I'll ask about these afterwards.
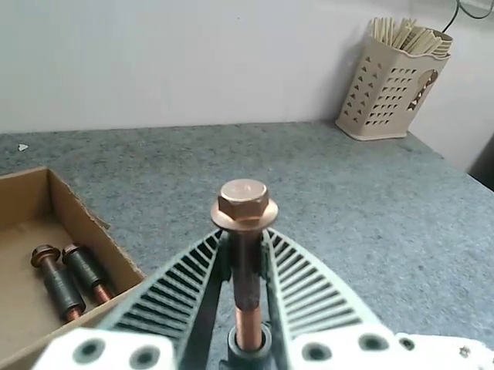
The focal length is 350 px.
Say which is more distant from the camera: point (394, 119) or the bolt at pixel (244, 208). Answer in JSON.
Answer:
{"result": "point (394, 119)"}
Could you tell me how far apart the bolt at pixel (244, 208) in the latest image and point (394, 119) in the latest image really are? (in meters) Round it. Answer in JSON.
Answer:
{"result_m": 0.62}
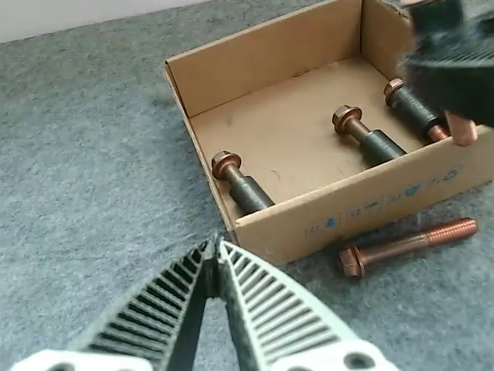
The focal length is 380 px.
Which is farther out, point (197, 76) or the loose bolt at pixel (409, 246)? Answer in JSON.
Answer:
{"result": "point (197, 76)"}
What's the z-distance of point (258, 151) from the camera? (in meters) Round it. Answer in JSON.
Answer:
{"result_m": 0.26}
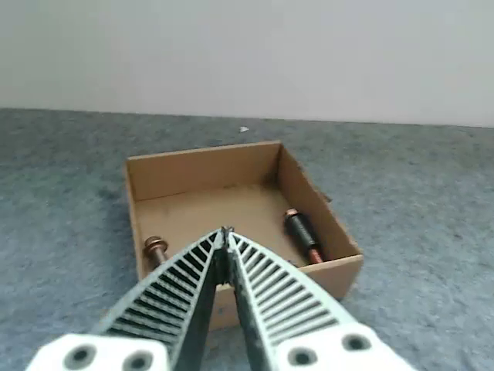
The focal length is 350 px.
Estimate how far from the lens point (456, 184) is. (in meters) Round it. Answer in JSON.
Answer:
{"result_m": 0.41}
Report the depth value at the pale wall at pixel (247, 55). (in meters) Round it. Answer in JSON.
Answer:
{"result_m": 0.43}
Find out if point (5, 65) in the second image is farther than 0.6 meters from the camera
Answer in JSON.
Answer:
{"result": false}
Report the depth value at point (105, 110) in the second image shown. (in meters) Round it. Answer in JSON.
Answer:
{"result_m": 0.33}
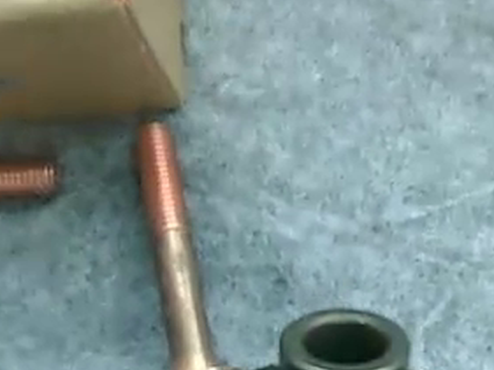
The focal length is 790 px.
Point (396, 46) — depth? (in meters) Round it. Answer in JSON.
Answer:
{"result_m": 0.21}
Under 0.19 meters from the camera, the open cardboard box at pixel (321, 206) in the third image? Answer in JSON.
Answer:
{"result": false}
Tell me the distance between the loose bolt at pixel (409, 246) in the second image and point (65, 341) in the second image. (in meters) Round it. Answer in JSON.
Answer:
{"result_m": 0.19}
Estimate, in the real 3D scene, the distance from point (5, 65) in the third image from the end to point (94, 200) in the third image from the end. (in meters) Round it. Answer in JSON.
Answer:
{"result_m": 0.26}
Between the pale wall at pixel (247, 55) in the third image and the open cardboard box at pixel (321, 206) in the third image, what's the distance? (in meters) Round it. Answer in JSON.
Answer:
{"result_m": 0.24}
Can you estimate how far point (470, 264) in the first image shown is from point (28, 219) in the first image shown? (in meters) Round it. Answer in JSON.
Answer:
{"result_m": 0.48}
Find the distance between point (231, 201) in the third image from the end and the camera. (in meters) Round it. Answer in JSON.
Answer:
{"result_m": 0.24}
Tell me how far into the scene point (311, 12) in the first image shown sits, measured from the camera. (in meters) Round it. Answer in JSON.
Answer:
{"result_m": 0.51}
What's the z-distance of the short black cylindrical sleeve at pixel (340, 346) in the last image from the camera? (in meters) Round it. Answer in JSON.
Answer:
{"result_m": 0.11}
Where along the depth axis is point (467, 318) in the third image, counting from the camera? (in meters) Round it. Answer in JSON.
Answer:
{"result_m": 0.28}
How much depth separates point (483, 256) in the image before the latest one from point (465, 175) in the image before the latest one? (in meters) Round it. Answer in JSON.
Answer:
{"result_m": 0.10}
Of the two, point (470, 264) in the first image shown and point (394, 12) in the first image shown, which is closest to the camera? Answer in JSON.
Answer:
{"result": "point (470, 264) in the first image shown"}
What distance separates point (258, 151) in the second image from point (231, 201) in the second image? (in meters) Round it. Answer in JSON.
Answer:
{"result_m": 0.05}
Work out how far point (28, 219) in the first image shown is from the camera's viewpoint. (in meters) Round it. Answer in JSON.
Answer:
{"result_m": 0.31}
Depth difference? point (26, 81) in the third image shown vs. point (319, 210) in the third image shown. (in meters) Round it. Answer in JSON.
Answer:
{"result_m": 0.13}
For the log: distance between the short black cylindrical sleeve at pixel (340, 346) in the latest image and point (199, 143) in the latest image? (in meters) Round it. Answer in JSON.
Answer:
{"result_m": 0.11}
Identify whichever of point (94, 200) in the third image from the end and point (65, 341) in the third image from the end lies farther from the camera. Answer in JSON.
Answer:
{"result": "point (94, 200) in the third image from the end"}
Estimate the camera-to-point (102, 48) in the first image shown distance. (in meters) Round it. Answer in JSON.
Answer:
{"result_m": 0.40}
